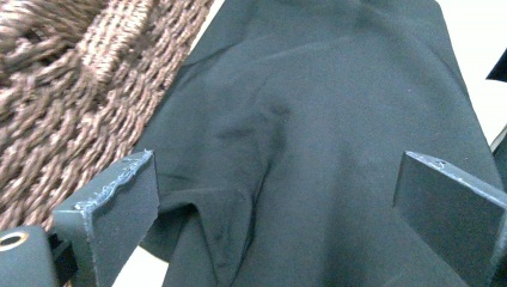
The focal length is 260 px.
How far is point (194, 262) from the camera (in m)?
0.15
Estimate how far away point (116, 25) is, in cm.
15.4
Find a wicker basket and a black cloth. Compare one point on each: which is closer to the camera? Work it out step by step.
Wicker basket: at (93, 53), depth ≈ 14.2 cm
Black cloth: at (319, 87), depth ≈ 17.2 cm
Depths: 14.2 < 17.2
Closer: wicker basket
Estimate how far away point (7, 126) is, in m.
0.11
